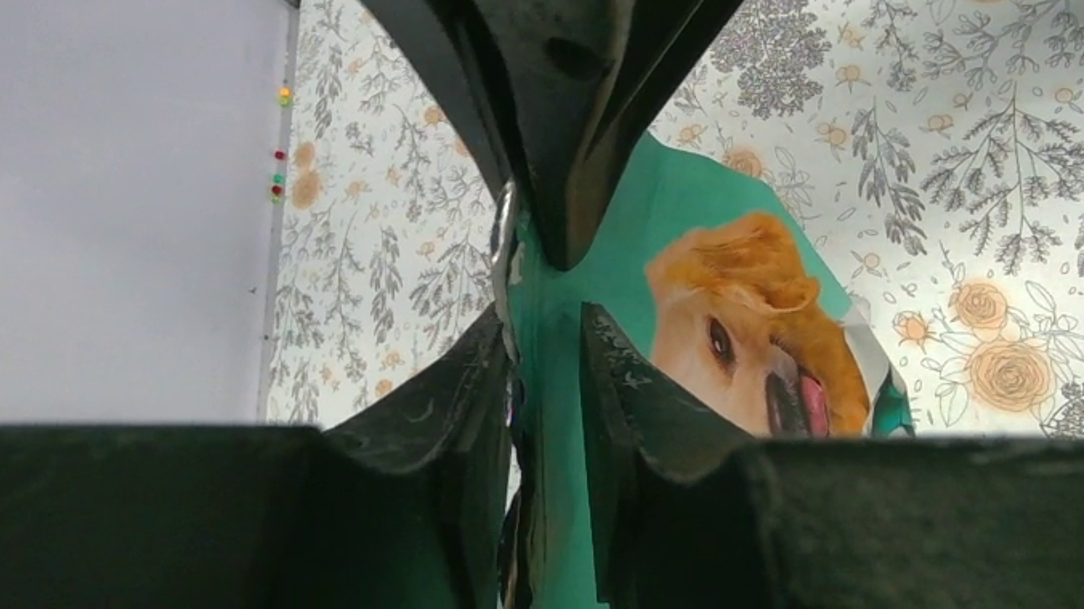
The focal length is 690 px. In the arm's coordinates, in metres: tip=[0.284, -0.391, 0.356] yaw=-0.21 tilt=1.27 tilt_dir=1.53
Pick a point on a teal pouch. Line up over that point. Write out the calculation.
Teal pouch: at (715, 287)
Spot straight below the gripper: (803, 428)
Error right in the image ≈ 0.021 m (as if seen from straight overhead; perspective puts the point's pixel left of the landing spot)
Error up in the image ≈ 0.020 m
Image right, in the arm's axes = (cos(yaw), sin(yaw)) = (cos(-0.21), sin(-0.21)) = (0.978, -0.208)
Image up, in the arm's axes = (-sin(yaw), cos(yaw)) = (0.208, 0.978)
Move = error right × image right + error up × image up = 0.021 × (0.978, -0.208) + 0.020 × (0.208, 0.978) = (0.025, 0.015) m
New position = tip + move = (0.284, -0.391) + (0.025, 0.015) = (0.309, -0.376) m
Distance to move = √(0.025² + 0.015²) = 0.029 m
Lined up already (within 0.02 m)? 0.029 ≥ 0.02, so no
